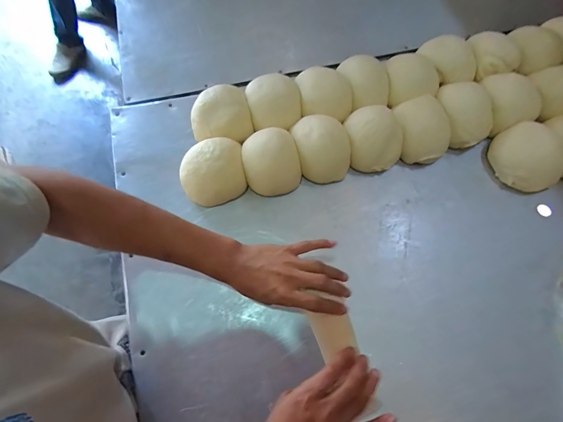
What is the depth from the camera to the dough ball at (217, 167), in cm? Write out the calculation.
Edges: (212, 137), (212, 207)
Real size across the line of sight ≈ 11.4 cm
Size in pixels = 207 − 137 = 70 px
Focal length ≈ 310 px
Depth = focal length × real size / size in pixels = 310 × 11.4 / 70 = 50.5 cm
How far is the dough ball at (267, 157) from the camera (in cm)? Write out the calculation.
Edges: (271, 127), (271, 196)
Real size across the line of sight ≈ 11.5 cm
Size in pixels = 196 − 127 = 69 px
Depth = focal length × real size / size in pixels = 310 × 11.5 / 69 = 51.7 cm
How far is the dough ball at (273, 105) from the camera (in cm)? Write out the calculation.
Edges: (273, 73), (273, 127)
Real size across the line of sight ≈ 9.5 cm
Size in pixels = 127 − 73 = 54 px
Depth = focal length × real size / size in pixels = 310 × 9.5 / 54 = 54.5 cm
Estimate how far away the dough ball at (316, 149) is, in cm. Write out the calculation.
Edges: (320, 114), (320, 184)
Real size across the line of sight ≈ 11.8 cm
Size in pixels = 184 − 114 = 70 px
Depth = focal length × real size / size in pixels = 310 × 11.8 / 70 = 52.3 cm
